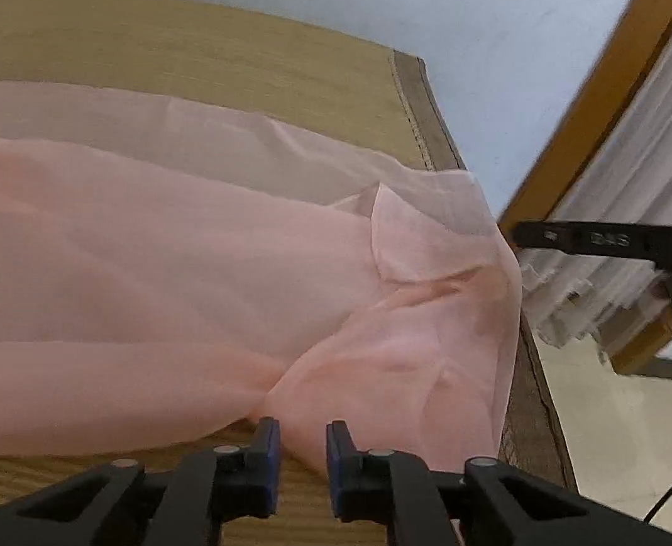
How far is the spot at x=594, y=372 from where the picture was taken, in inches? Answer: The camera is 64.6 inches from the spot at x=594, y=372.
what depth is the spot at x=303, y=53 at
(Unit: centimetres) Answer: Somewhere near 55.9 centimetres.
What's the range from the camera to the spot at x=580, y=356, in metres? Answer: About 1.668 metres.
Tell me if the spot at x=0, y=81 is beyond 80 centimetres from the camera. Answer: no
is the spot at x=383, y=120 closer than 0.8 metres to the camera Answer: yes
